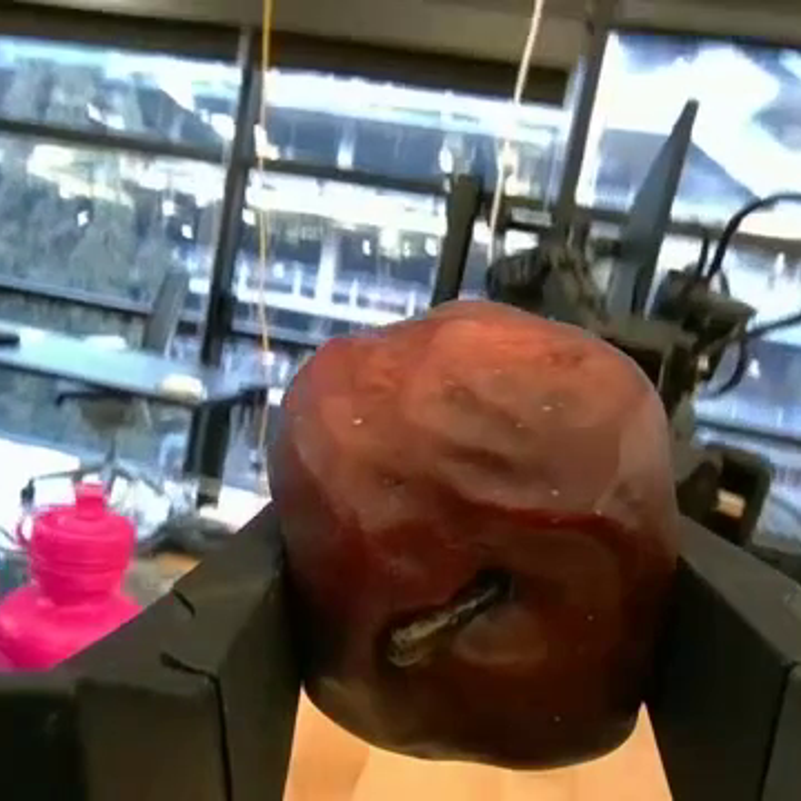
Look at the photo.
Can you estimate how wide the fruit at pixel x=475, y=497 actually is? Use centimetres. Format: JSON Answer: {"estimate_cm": 5}
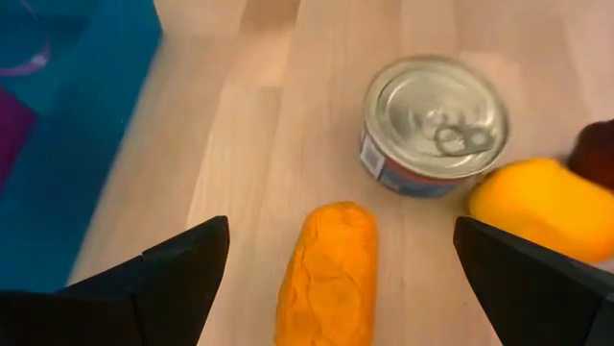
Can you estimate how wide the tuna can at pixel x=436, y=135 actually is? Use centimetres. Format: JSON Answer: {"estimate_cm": 9}
